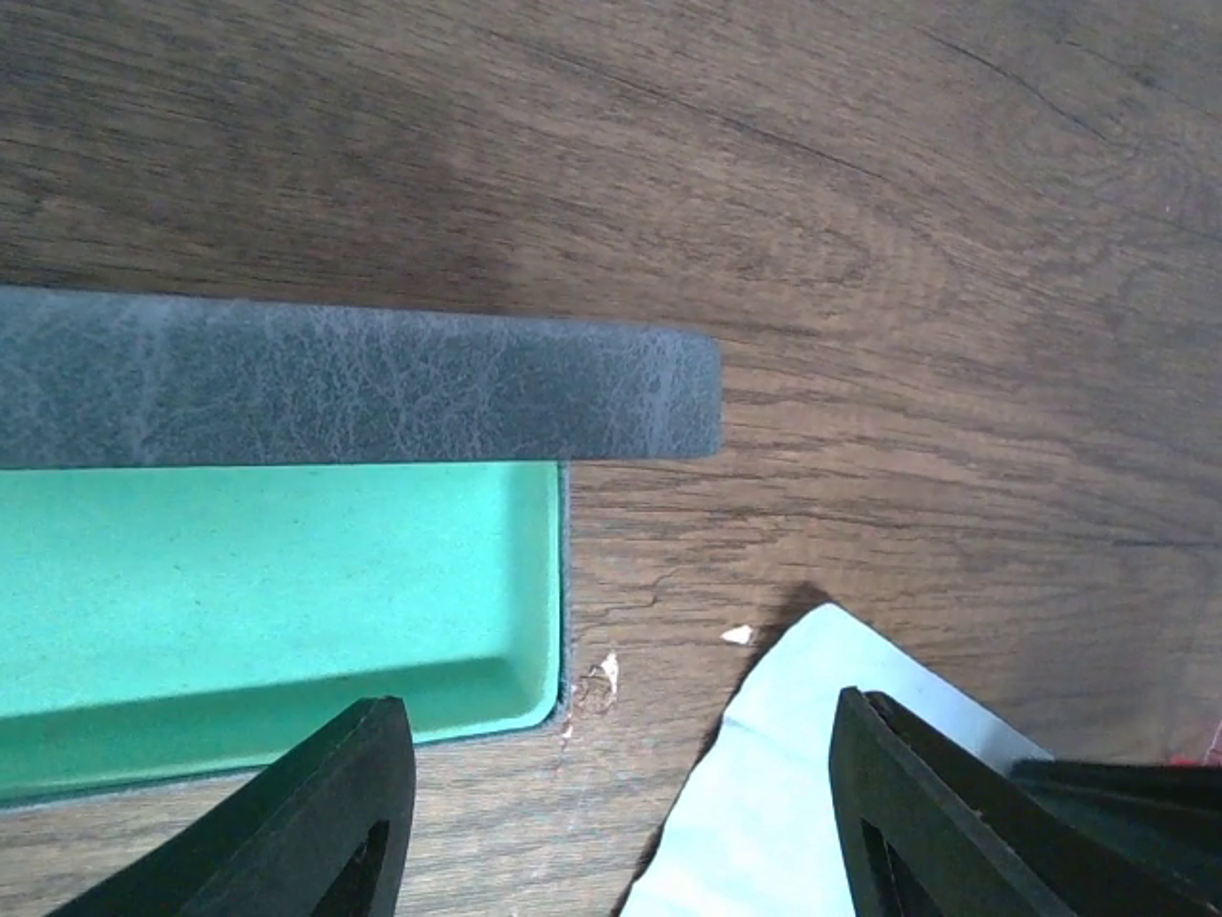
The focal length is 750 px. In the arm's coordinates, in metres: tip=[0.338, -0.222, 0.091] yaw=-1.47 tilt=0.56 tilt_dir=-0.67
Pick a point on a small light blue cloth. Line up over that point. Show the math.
Small light blue cloth: pixel (749, 845)
Spot straight below the gripper: (481, 605)
Error right in the picture ≈ 0.074 m
Error up in the picture ≈ -0.075 m
Picture right, in the arm's axes = (cos(yaw), sin(yaw)) = (cos(-1.47), sin(-1.47)) = (0.101, -0.995)
Picture up, in the arm's axes = (-sin(yaw), cos(yaw)) = (0.995, 0.101)
Move = error right * picture right + error up * picture up = 0.074 * (0.101, -0.995) + (-0.075) * (0.995, 0.101) = (-0.067, -0.081) m
Target = tip + move = (0.338, -0.222) + (-0.067, -0.081) = (0.271, -0.303) m
Length of the move = sqrt((-0.067)^2 + (-0.081)^2) = 0.105 m
Lined up already (within 0.02 m)? 0.105 >= 0.02, so no
